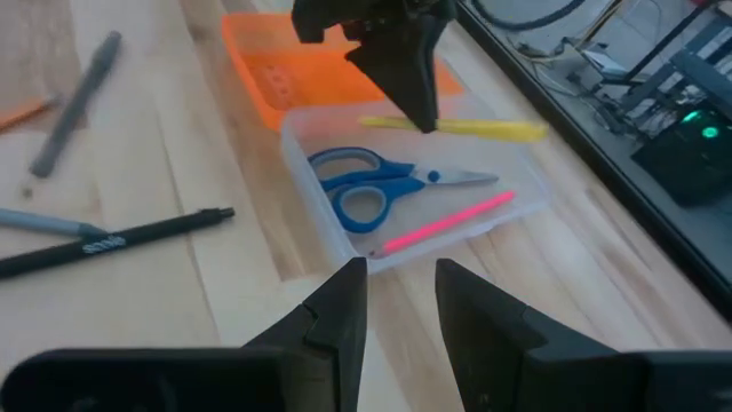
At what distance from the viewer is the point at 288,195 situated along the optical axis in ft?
0.910

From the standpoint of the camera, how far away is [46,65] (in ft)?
0.888

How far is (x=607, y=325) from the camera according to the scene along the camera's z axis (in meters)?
0.313

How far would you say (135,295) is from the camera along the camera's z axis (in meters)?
0.203

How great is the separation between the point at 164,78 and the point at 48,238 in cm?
15.9

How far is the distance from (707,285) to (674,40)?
10.436ft

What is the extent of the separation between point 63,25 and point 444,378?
396 millimetres

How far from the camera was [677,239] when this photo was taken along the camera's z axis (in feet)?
1.323

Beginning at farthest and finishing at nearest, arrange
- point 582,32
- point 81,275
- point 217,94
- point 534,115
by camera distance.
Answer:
point 582,32 > point 534,115 > point 217,94 > point 81,275

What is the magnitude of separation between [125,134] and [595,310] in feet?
1.301

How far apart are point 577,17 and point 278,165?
3.927m

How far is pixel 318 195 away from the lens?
0.240 meters

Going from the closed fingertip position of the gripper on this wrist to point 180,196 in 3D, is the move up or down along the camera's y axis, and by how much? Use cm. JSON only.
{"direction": "up", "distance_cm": 2.7}

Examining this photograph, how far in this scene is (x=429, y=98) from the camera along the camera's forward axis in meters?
0.259

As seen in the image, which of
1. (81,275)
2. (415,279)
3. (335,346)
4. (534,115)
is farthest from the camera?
(534,115)

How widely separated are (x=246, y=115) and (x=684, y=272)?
0.473 meters

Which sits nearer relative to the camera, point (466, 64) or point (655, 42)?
point (466, 64)

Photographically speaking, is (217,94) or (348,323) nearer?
(348,323)

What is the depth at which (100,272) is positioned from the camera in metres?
0.203

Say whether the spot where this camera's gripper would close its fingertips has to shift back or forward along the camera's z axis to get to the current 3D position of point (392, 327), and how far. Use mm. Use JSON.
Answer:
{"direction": "forward", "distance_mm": 135}

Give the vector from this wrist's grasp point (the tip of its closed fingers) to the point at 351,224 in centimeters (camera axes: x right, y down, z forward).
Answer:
(-2.2, -0.7, 15.5)

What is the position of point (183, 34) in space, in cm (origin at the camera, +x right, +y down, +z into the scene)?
(-17.1, -16.2, 34.2)

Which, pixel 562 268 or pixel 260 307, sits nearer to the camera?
pixel 260 307

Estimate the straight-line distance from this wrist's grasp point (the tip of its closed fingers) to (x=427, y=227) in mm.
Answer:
193

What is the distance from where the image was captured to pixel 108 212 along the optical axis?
0.224 metres

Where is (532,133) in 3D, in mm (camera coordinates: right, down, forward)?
(114, -52, 256)

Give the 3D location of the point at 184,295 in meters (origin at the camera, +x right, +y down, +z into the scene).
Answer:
(-0.104, 0.050, 0.211)
